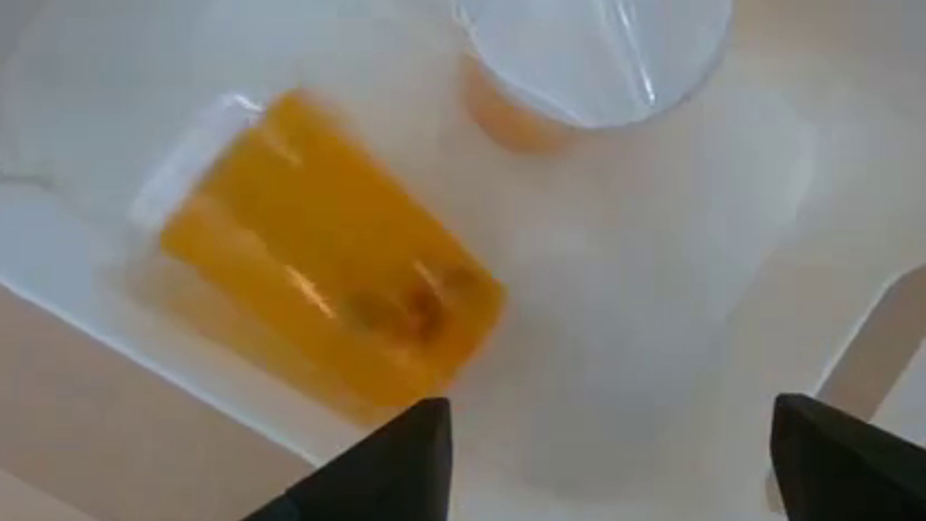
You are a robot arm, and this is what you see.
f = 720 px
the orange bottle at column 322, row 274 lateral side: left
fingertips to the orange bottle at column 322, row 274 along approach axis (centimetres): 7
